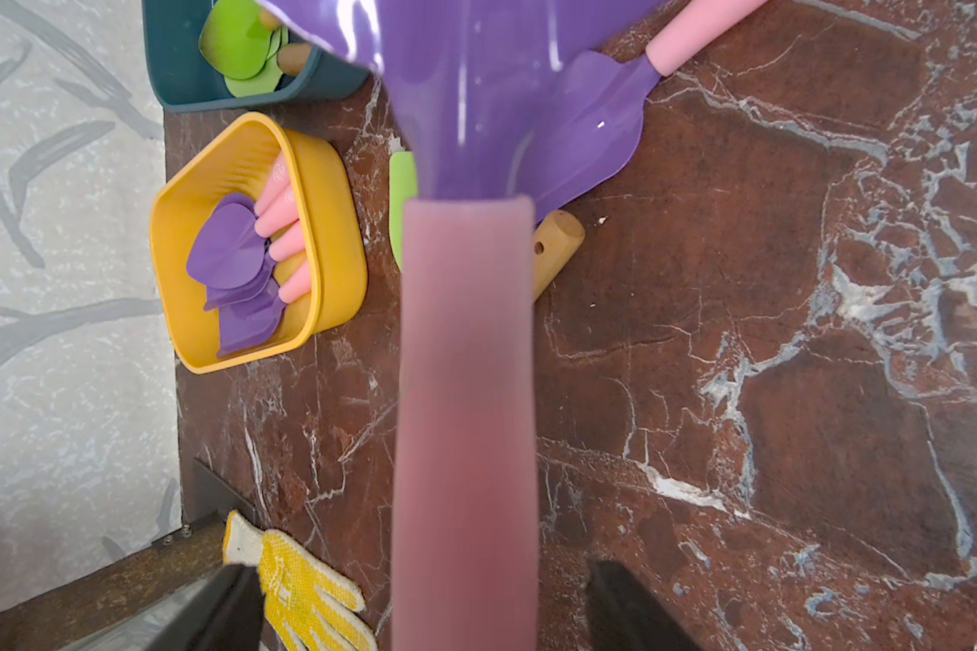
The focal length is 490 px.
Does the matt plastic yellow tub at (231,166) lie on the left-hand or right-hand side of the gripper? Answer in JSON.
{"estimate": "left"}
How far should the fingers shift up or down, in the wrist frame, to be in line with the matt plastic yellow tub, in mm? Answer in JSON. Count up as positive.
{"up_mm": 2}
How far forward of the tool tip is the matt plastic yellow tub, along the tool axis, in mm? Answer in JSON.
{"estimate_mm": 367}
